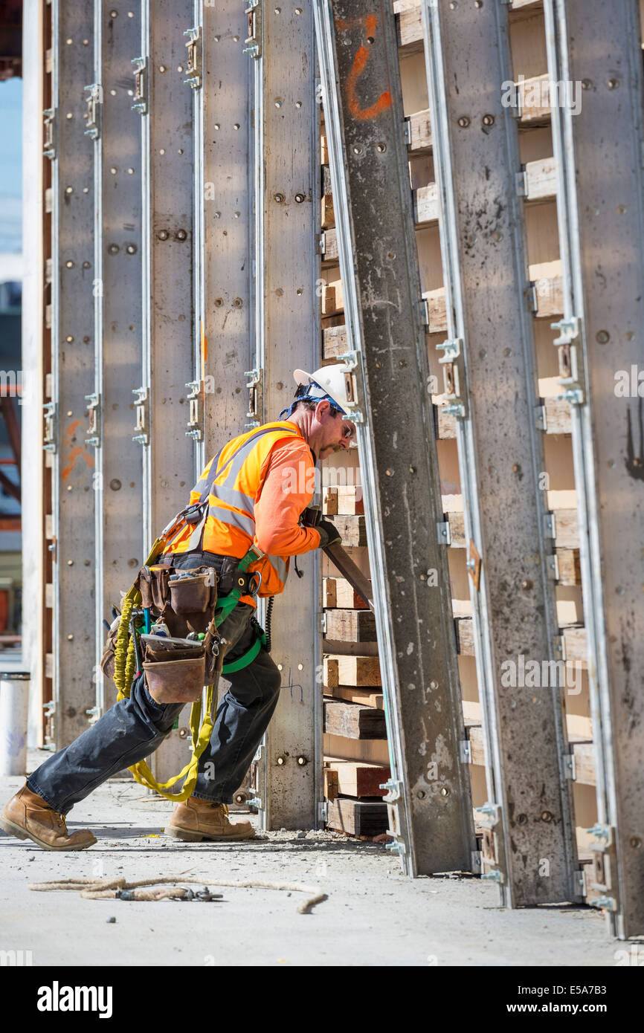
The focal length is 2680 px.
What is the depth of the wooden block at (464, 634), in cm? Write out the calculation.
Edges: (463, 617), (466, 656)
Real size ≈ 16.5 cm
Apparent size = sqrt((466 - 463)^2 + (656 - 617)^2) = 39 px
Depth = focal length * real size / apparent size = 2680 * 16.5 / 39 = 1133.8 cm
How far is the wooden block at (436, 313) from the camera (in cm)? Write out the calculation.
Edges: (433, 290), (439, 332)
Real size ≈ 18.2 cm
Apparent size = sqrt((439 - 433)^2 + (332 - 290)^2) = 42 px
Depth = focal length * real size / apparent size = 2680 * 18.2 / 42 = 1161.3 cm
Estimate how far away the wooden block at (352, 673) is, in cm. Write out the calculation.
Edges: (323, 672), (380, 672)
Real size ≈ 28.5 cm
Apparent size = 380 - 323 = 57 px
Depth = focal length * real size / apparent size = 2680 * 28.5 / 57 = 1340.0 cm
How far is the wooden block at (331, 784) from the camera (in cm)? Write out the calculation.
Edges: (330, 768), (331, 800)
Real size ≈ 16.5 cm
Apparent size = sqrt((331 - 330)^2 + (800 - 768)^2) = 32 px
Depth = focal length * real size / apparent size = 2680 * 16.5 / 32 = 1381.9 cm
